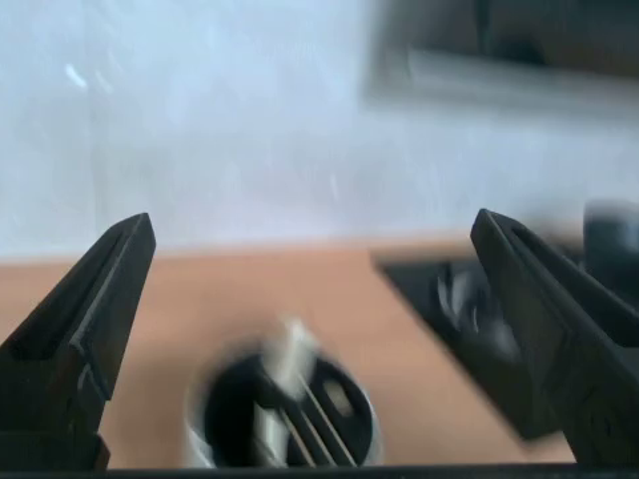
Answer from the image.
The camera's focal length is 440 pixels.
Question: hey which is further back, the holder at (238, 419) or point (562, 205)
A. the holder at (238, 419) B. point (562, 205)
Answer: B

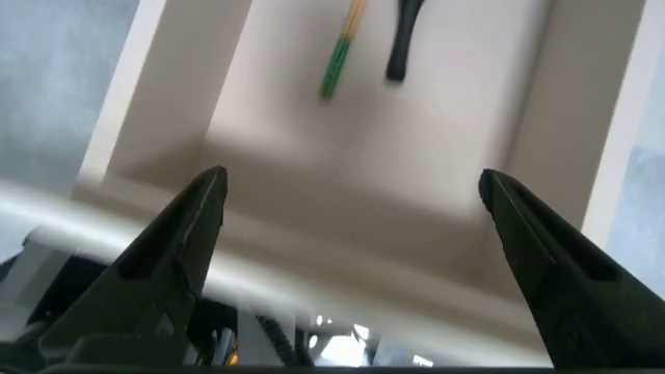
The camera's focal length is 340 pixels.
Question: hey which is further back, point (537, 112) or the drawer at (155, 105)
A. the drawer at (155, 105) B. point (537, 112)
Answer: B

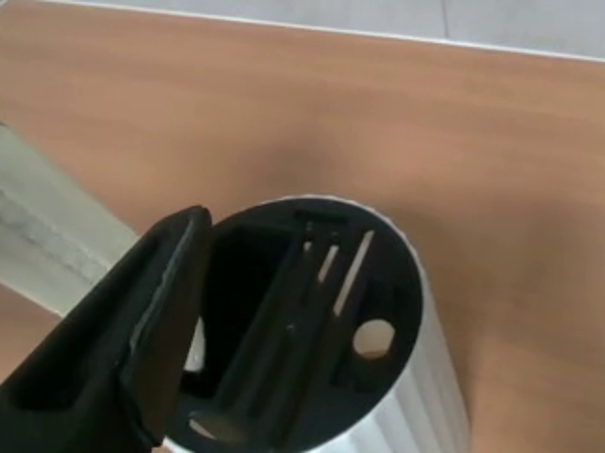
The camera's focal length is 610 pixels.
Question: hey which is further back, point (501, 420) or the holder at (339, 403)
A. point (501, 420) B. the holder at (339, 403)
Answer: A

